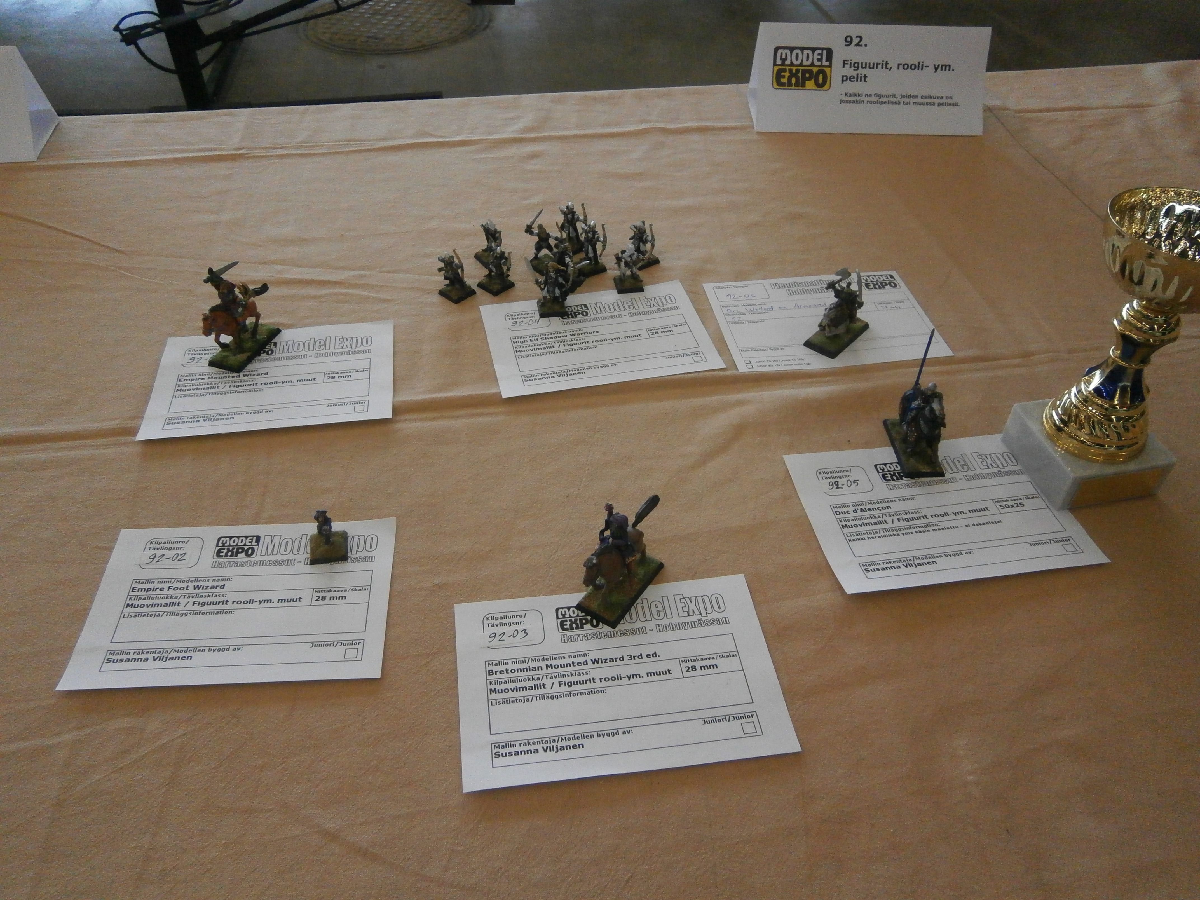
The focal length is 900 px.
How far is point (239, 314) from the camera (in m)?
0.561
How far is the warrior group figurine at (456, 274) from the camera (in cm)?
65.0
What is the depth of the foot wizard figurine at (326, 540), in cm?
46.9
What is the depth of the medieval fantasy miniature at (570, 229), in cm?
67.8
